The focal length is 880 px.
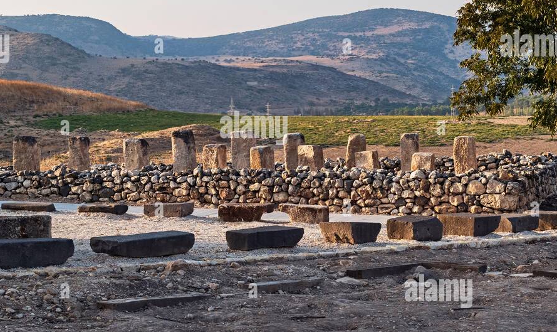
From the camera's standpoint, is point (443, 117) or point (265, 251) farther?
point (443, 117)

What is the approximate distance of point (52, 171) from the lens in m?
22.9

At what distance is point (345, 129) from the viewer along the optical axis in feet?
149

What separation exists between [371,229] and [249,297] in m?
4.50

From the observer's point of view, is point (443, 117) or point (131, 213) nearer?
point (131, 213)

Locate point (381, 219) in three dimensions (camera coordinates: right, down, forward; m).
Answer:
(2.05, 1.08, 17.55)

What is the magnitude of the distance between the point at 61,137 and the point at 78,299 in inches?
1404

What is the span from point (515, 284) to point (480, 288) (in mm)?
490

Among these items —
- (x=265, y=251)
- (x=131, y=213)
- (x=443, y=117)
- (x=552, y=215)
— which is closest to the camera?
(x=265, y=251)

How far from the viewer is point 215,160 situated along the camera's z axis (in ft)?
76.9

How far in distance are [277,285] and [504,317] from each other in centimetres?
275

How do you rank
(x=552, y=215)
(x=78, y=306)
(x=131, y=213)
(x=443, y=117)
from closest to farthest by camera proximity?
(x=78, y=306)
(x=552, y=215)
(x=131, y=213)
(x=443, y=117)

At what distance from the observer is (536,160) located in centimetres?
2215

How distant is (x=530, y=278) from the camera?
11.3 m

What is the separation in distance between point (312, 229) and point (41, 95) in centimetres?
4740

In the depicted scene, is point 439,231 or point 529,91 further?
point 529,91

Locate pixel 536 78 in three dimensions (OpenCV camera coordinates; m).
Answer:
(5.45, -1.85, 18.68)

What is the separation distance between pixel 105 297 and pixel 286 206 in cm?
830

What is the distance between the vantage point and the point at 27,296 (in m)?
9.22

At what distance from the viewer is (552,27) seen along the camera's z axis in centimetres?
1784

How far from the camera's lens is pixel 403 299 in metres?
9.86

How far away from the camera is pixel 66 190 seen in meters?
22.2

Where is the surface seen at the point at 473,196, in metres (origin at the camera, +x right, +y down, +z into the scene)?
(3.93, 0.62, 17.75)
